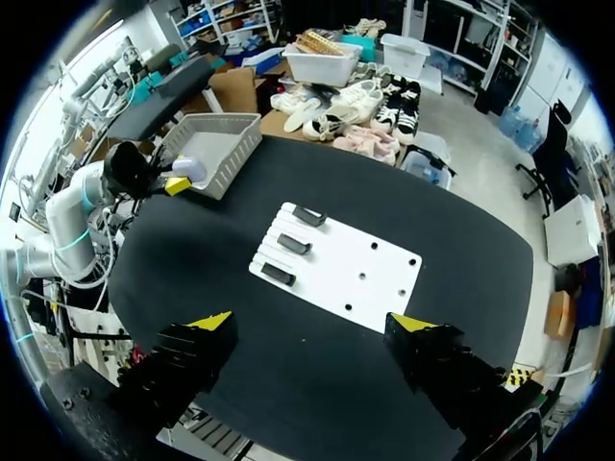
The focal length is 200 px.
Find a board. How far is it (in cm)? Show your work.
Location: (370, 279)
Edge pixels: (319, 307), (353, 227)
Span in pixels = √((353 − 319)² + (307 − 227)²) = 87 px
Actual span ≈ 16.1 cm
Depth = focal length × actual span ÷ span in pixels = 200 × 16.1 ÷ 87 = 37.0 cm
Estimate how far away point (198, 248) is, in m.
0.415
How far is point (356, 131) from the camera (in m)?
0.712
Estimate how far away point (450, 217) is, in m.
0.374
